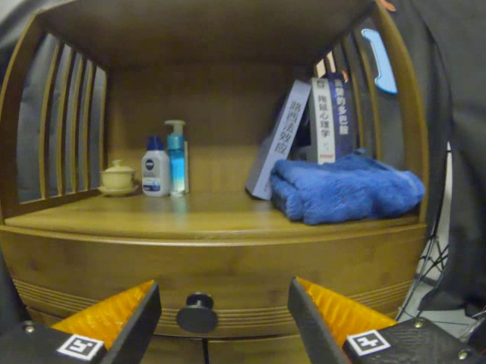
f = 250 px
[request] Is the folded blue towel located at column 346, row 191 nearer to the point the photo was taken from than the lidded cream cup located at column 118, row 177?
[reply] Yep
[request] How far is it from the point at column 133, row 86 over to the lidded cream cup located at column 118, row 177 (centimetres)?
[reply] 28 cm
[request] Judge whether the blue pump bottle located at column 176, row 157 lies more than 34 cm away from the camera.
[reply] Yep
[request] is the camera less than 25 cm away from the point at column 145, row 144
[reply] Nope
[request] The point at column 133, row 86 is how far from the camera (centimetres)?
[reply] 54 cm
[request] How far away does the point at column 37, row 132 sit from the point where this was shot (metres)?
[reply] 0.51 m
